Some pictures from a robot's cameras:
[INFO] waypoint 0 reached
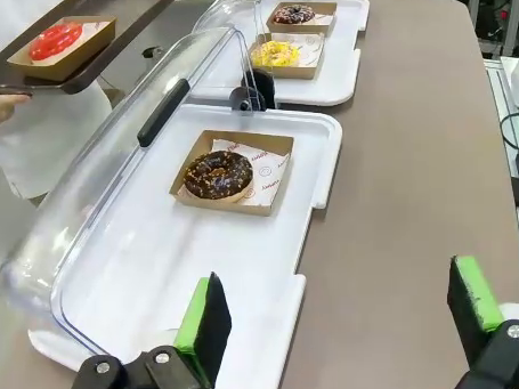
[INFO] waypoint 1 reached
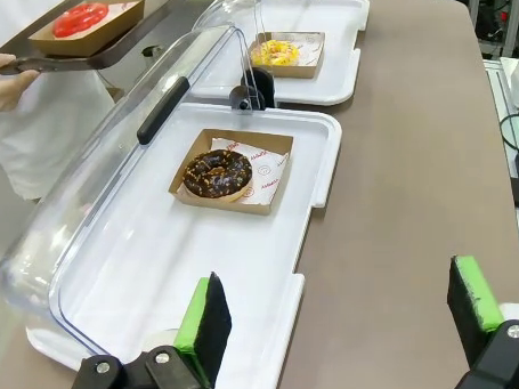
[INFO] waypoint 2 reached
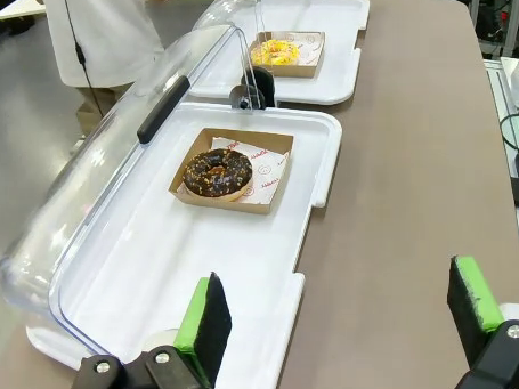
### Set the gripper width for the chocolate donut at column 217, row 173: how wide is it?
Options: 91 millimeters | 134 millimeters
91 millimeters

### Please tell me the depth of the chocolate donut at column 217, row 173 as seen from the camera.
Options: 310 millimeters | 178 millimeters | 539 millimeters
539 millimeters

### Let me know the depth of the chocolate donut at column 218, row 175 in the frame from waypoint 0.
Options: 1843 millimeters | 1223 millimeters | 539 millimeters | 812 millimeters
539 millimeters

